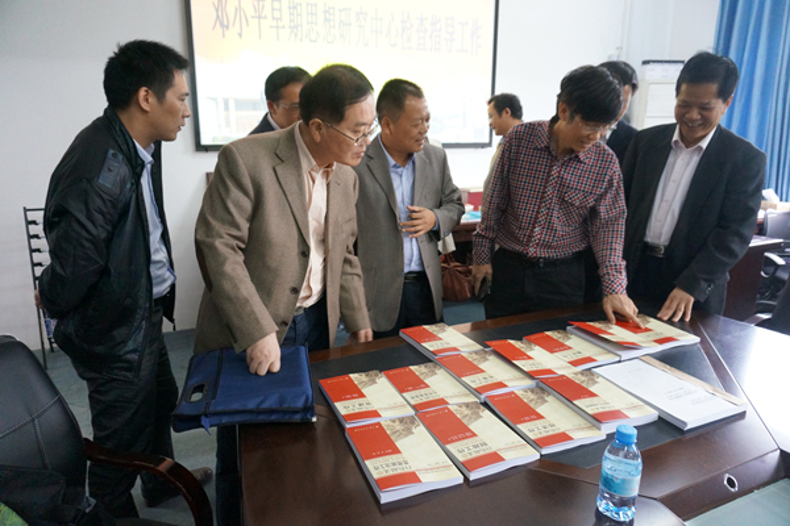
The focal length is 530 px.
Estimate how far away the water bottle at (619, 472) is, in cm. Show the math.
Edge pixels: (627, 424), (613, 520)
True span ≈ 16.5 cm
Span in the image = √((627 − 613)² + (520 − 424)²) = 97 px
Distance = focal length × true span / span in the image = 530 × 16.5 / 97 = 90.2 cm
